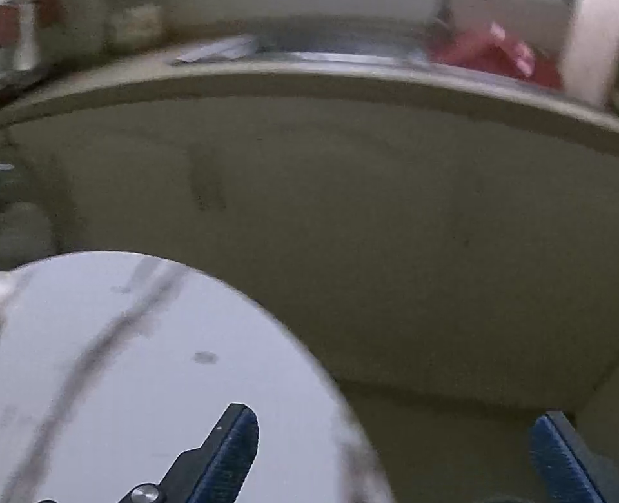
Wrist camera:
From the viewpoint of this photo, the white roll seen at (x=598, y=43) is 0.473 m away.
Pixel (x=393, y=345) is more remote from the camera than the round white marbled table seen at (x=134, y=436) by 0.629 m.
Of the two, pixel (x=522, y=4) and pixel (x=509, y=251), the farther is pixel (x=522, y=4).
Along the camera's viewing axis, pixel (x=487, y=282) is 0.672 m out.
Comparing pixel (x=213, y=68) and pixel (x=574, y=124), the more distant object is pixel (x=213, y=68).
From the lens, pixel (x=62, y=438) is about 0.191 m away.
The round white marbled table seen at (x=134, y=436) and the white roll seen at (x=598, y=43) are 0.752 m apart.
